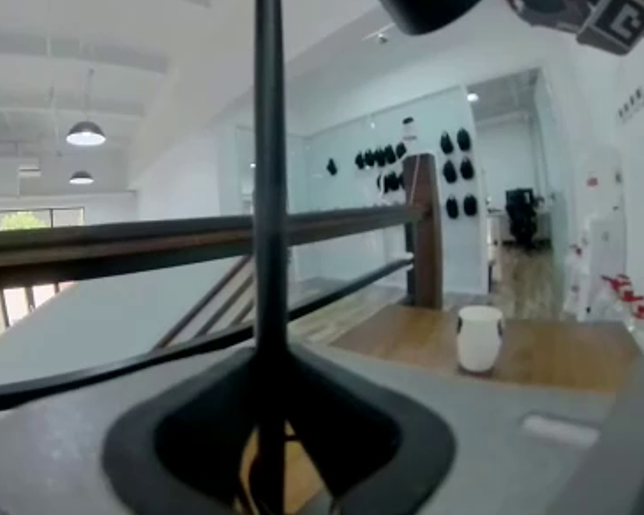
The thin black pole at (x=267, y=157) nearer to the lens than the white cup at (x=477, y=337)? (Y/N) Y
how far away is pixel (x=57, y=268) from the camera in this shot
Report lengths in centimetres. 25.6 cm
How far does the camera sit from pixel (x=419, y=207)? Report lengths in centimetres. 135.3 cm
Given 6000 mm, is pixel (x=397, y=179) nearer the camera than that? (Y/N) Y
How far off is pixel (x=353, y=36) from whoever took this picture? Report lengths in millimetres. 1587 mm
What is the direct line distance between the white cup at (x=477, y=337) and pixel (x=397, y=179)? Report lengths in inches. 141.4 in
